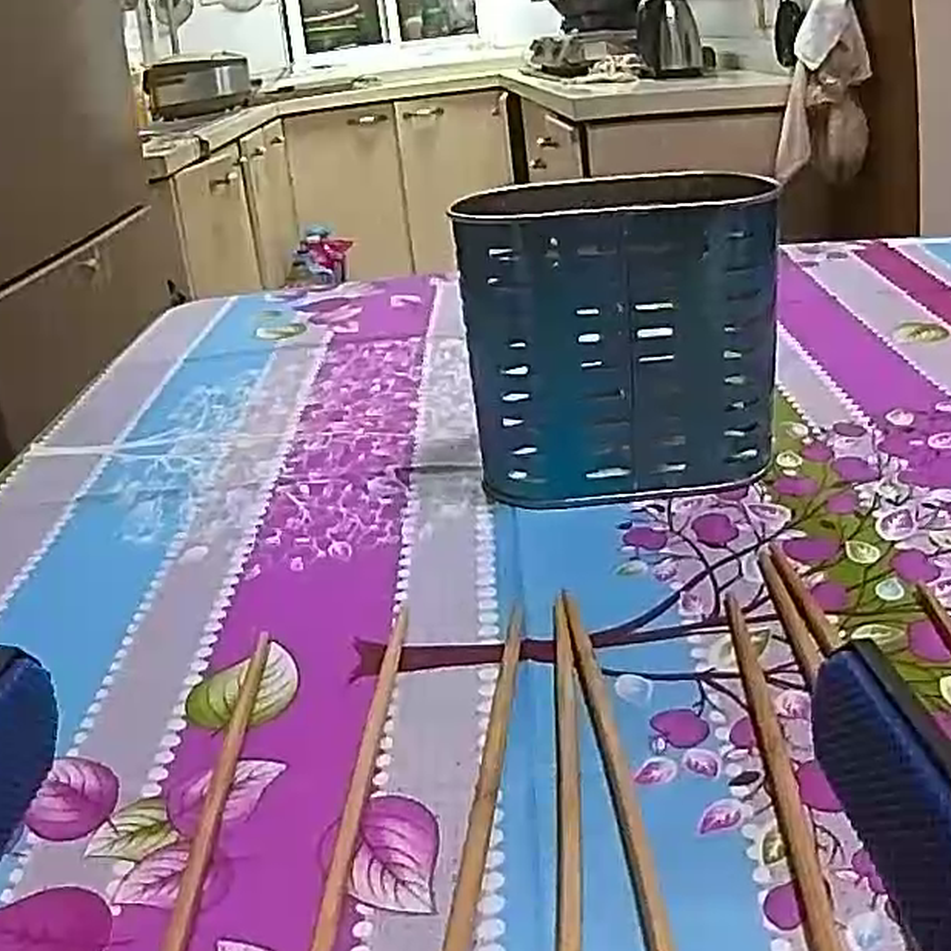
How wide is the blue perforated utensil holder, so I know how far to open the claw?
approx. 141 mm

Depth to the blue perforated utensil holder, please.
approx. 409 mm

